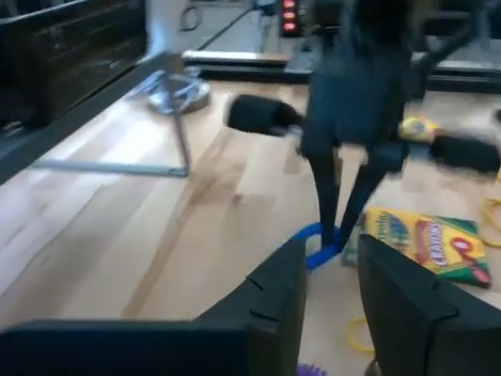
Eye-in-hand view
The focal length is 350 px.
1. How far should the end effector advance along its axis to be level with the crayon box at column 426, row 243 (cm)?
I'd say 16.2 cm.
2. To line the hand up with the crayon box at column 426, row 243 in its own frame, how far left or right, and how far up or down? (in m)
Move the gripper 0.095 m to the right and 0.088 m down.
